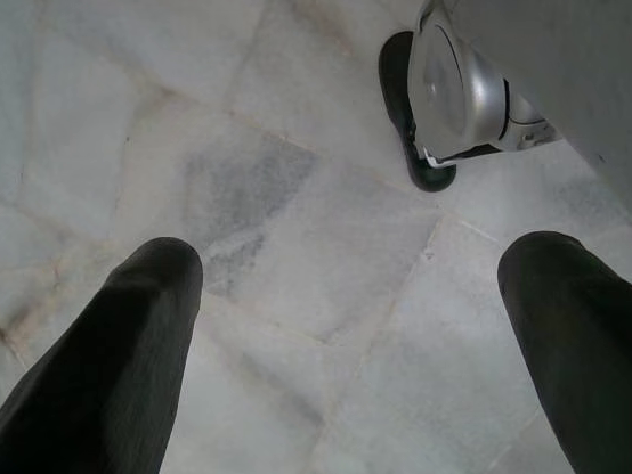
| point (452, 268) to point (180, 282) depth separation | 50.6 cm |
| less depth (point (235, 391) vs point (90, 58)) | Point (90, 58) |
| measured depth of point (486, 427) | 64.3 cm |
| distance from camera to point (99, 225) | 64.2 cm |
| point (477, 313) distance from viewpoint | 60.5 cm |
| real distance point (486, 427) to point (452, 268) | 23.9 cm |
